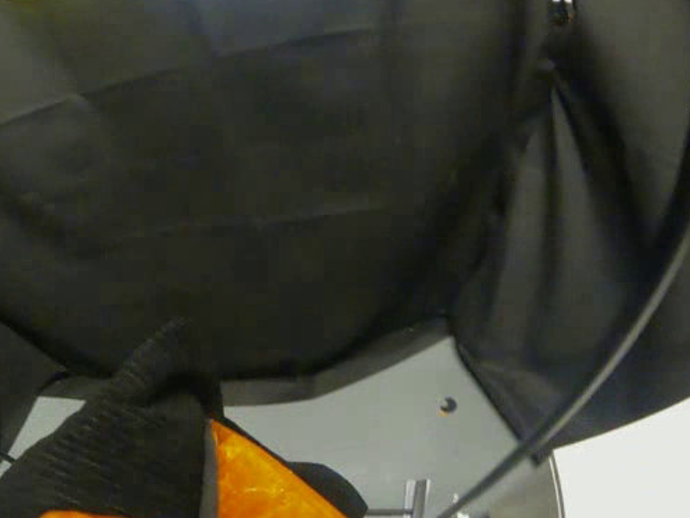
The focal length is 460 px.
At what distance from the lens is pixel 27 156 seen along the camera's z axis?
2.443 ft

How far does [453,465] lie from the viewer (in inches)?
39.21

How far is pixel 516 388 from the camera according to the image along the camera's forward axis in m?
1.105

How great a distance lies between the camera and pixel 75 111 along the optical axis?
72.5 centimetres

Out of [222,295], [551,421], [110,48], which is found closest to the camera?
[551,421]

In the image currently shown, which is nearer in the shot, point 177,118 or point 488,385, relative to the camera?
point 177,118

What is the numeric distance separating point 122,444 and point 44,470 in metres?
0.023

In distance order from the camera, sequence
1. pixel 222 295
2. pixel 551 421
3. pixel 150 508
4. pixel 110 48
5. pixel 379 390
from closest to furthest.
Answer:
pixel 150 508 < pixel 551 421 < pixel 110 48 < pixel 222 295 < pixel 379 390

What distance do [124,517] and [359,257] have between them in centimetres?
95.7

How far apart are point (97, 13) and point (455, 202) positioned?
2.935 feet

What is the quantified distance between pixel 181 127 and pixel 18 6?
461mm

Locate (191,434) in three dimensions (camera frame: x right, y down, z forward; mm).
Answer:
(-39, 56, 111)

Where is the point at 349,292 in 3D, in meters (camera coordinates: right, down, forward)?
(0.014, 0.091, 1.087)

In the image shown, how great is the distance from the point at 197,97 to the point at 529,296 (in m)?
0.958

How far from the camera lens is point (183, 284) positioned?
991 mm

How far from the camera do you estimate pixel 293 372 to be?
1233 mm

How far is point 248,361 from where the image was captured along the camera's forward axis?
1171 millimetres

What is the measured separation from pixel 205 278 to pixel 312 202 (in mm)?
317

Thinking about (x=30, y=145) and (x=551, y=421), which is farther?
(x=30, y=145)

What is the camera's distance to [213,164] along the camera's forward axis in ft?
2.768

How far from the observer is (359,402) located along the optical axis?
1164 millimetres

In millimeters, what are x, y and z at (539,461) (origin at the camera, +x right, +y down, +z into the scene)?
(542, 558, 956)

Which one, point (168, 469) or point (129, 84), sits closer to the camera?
point (168, 469)
